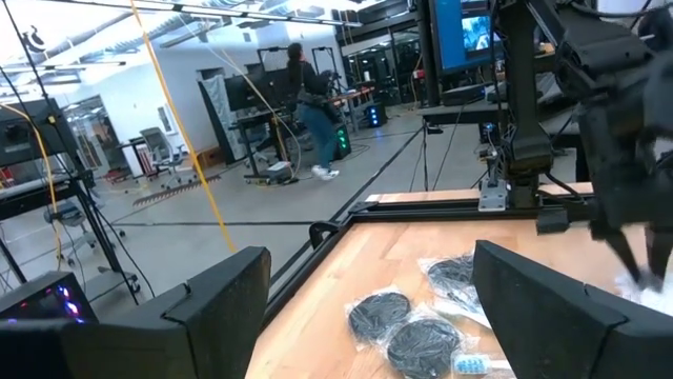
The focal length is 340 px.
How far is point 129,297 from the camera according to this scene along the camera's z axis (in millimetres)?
2587

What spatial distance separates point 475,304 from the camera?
442 millimetres

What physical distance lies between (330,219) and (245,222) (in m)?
0.987

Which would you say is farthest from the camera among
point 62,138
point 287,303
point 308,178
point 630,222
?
point 308,178

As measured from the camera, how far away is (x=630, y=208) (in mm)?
326

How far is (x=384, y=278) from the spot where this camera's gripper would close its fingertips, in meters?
0.484

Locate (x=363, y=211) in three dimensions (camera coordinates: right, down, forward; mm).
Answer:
(58, 44, 830)

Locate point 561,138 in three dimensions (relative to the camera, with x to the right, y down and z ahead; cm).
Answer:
(60.3, -14.8, 91.8)

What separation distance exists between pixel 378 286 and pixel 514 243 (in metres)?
0.249

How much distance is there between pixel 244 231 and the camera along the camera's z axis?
3345 millimetres

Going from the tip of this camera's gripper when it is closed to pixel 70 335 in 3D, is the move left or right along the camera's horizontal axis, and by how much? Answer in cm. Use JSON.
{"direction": "left", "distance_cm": 4.0}

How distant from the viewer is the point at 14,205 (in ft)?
6.740

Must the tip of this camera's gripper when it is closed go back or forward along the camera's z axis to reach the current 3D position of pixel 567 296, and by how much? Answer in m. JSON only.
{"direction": "back", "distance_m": 0.041}

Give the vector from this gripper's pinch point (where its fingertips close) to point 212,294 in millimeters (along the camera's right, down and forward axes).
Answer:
(-36, 2, -40)

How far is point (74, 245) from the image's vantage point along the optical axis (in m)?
3.353

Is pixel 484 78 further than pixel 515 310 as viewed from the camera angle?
Yes

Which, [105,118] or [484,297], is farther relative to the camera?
[105,118]

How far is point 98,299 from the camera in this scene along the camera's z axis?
8.691ft

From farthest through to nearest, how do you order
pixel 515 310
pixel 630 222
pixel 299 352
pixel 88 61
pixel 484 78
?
1. pixel 88 61
2. pixel 484 78
3. pixel 299 352
4. pixel 630 222
5. pixel 515 310

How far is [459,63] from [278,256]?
199.4 centimetres

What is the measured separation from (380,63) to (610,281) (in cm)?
575.4

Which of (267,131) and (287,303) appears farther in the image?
(267,131)

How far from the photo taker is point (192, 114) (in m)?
5.762

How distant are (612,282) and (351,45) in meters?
5.886

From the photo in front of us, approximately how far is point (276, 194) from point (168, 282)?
5.947 ft

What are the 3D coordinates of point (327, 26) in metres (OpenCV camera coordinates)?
(-0.206, -2.920, 5.973)

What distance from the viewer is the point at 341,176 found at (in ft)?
14.400
